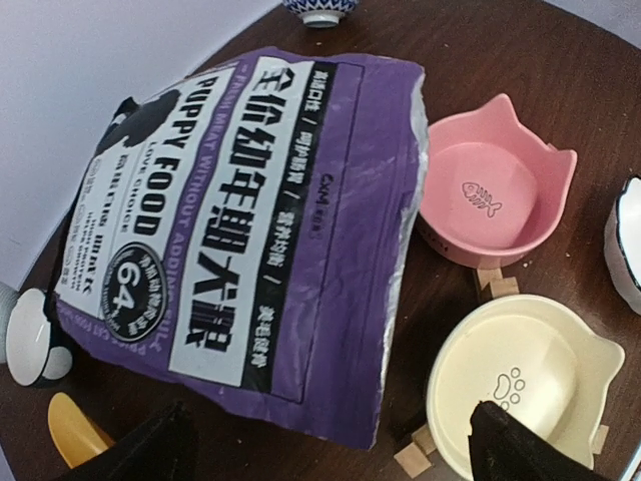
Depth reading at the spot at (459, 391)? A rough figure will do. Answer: ~20 cm
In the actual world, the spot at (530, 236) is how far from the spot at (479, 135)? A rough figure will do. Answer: ~10 cm
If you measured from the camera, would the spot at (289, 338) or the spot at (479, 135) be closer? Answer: the spot at (289, 338)
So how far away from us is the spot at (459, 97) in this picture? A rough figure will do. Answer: ~32 cm
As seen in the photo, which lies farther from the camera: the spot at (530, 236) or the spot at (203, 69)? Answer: the spot at (203, 69)
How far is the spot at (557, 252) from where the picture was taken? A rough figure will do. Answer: ~25 cm
